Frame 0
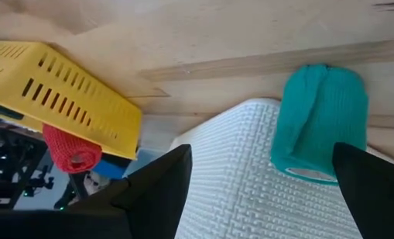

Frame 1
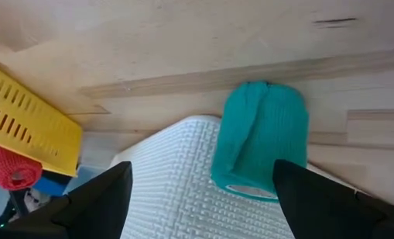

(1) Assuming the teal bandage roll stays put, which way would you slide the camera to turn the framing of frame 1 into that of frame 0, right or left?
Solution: left
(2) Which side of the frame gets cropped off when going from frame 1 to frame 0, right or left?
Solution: right
